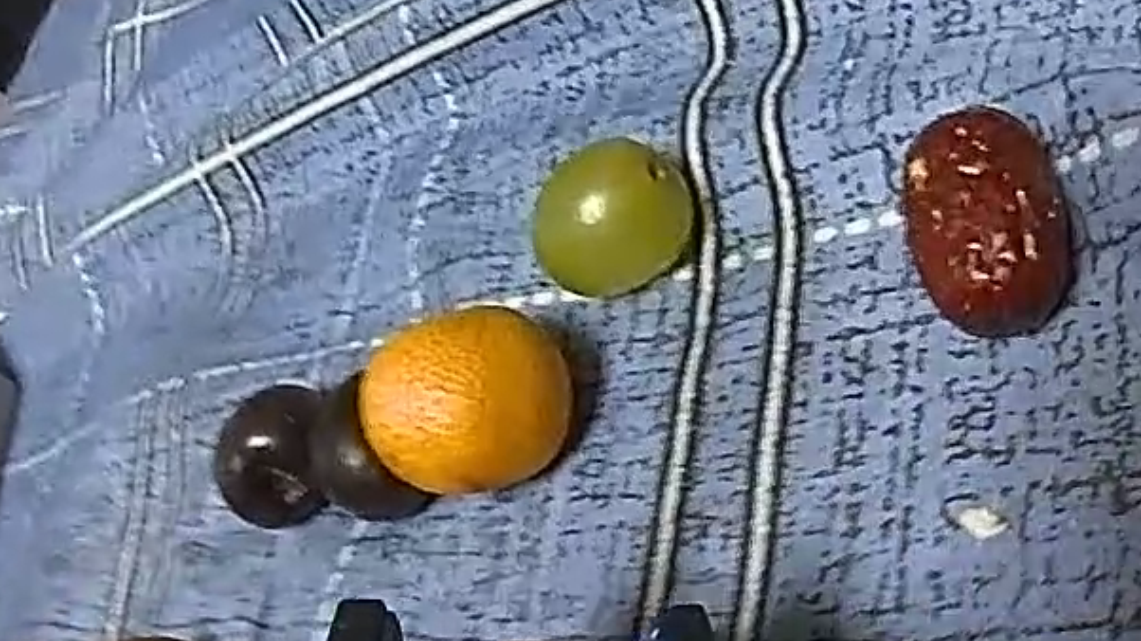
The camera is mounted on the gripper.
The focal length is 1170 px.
Toward the green fruit @ (615, 209) in the image: is the orange @ (467, 404) moved up or down? Answer in JSON.
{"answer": "up"}

Is the orange @ (467, 404) too wide for the jaws at an opening of 6 cm? Answer in JSON.
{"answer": false}

To get the brown fruit @ (982, 192) over to the orange @ (467, 404), would it have to go right or left in the image? Answer in JSON.
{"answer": "left"}

is the orange @ (467, 404) down or up from the brown fruit @ (982, 192) in the photo? one word answer
Answer in JSON.
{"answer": "down"}

As the image shows it, is the green fruit @ (615, 209) left or right of the brown fruit @ (982, 192)? Answer in JSON.
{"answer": "left"}

The green fruit @ (615, 209) narrower than 4 cm? Answer in JSON.
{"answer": true}

